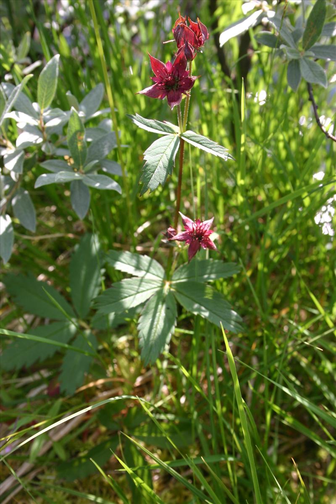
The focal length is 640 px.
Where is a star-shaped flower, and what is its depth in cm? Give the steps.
Position in the image: (169, 80)
Edges: (157, 98), (185, 57)
Size in the image = sqrt((185 - 157)^2 + (98 - 57)^2) = 50 px
Physical size: about 2.7 cm
Depth = focal length * physical size / size in the image = 640 * 2.7 / 50 = 34.6 cm
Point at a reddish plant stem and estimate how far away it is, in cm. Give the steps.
Position in the image: (180, 169)
Edges: (168, 277), (191, 61)
Size in the image = sqrt((191 - 168)^2 + (277 - 61)^2) = 217 px
Physical size: about 12.7 cm
Depth = focal length * physical size / size in the image = 640 * 12.7 / 217 = 37.5 cm
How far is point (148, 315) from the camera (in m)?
0.395
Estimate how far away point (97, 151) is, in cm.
43.6
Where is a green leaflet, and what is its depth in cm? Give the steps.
Position in the image: (156, 325)
Edges: (145, 364), (163, 289)
Size in the image = sqrt((163 - 145)^2 + (364 - 289)^2) = 77 px
Physical size: about 4.7 cm
Depth = focal length * physical size / size in the image = 640 * 4.7 / 77 = 39.1 cm
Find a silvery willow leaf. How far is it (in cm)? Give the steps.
Position in the image: (48, 82)
Edges: (41, 110), (56, 54)
Size in the image = sqrt((56 - 41)^2 + (110 - 54)^2) = 58 px
Physical size: about 3.7 cm
Depth = focal length * physical size / size in the image = 640 * 3.7 / 58 = 40.8 cm
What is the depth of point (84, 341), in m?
0.442
